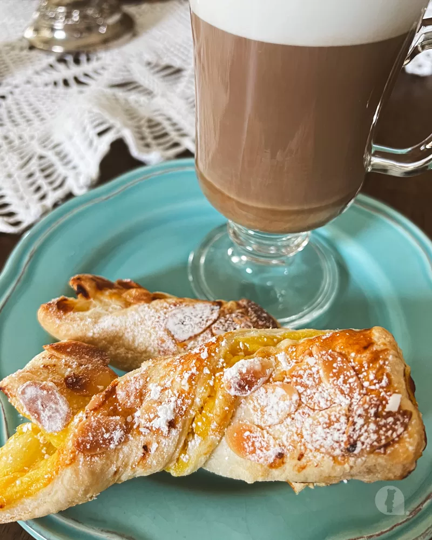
- For the log: distance between the sliced almond seen at (254, 444) and the glass foot of mug seen at (267, 271)?
(A) 5 inches (B) 11 inches
- A
- For the log: distance between the spot at (99, 299) and the spot at (195, 451)?
(A) 2 inches (B) 3 inches
- B
- For the log: distance between the spot at (161, 262) and the spot at (338, 406)?
(A) 5 inches (B) 3 inches (C) 1 inch
- A
